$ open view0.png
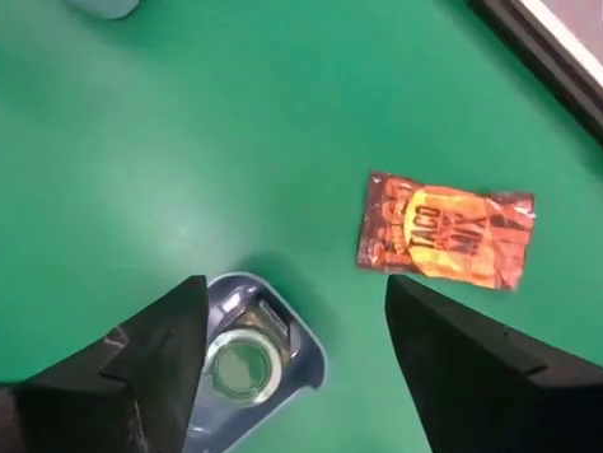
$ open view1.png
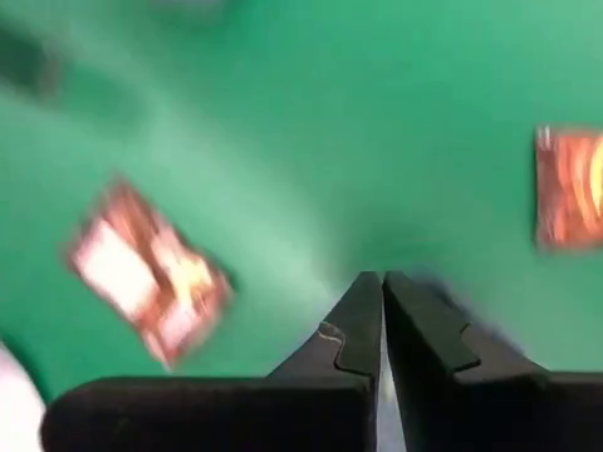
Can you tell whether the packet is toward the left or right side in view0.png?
Right
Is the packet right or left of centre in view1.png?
Left
